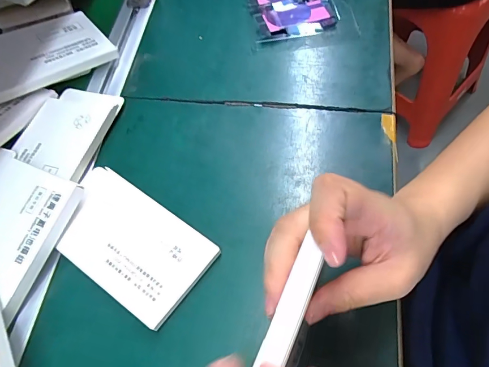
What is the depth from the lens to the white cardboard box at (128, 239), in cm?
32.5
